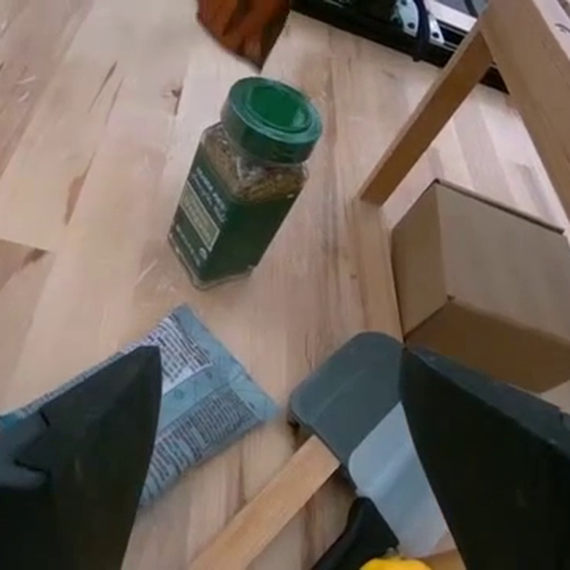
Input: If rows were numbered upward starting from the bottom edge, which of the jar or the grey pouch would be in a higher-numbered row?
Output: the jar
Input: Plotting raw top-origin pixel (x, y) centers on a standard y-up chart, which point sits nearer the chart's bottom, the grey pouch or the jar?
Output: the jar
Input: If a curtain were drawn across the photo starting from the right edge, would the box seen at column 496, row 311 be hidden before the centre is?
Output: yes
